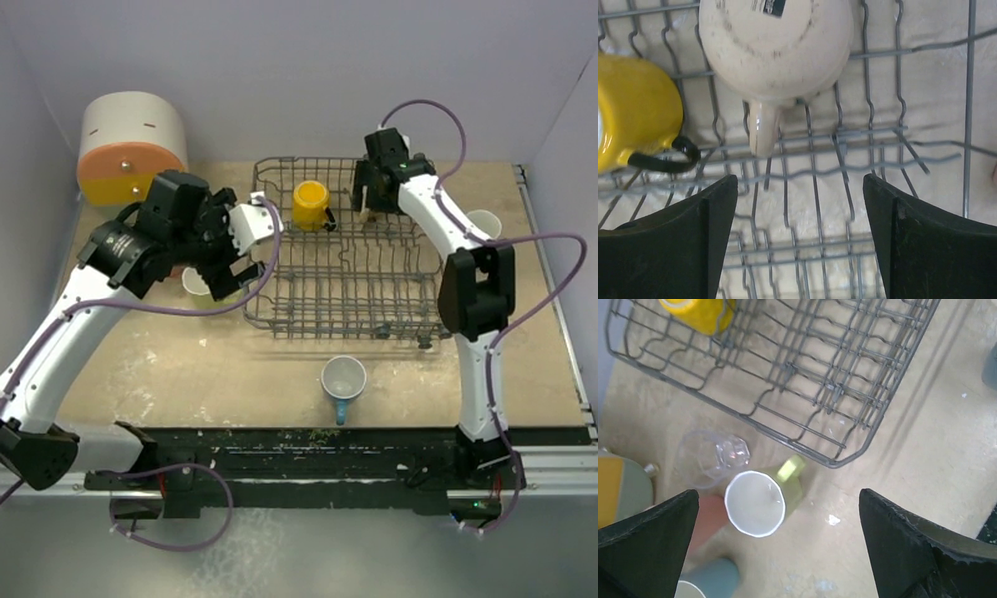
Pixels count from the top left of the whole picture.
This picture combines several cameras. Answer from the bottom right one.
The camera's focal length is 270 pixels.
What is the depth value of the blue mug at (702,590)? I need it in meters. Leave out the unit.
0.380

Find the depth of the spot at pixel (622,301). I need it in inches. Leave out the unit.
19.4

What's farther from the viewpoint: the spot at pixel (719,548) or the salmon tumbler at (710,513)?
spot at pixel (719,548)

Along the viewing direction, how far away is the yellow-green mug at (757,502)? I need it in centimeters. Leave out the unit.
39.4

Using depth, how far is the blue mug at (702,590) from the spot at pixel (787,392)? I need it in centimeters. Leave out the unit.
31.9

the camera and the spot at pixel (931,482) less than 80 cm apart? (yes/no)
Yes.

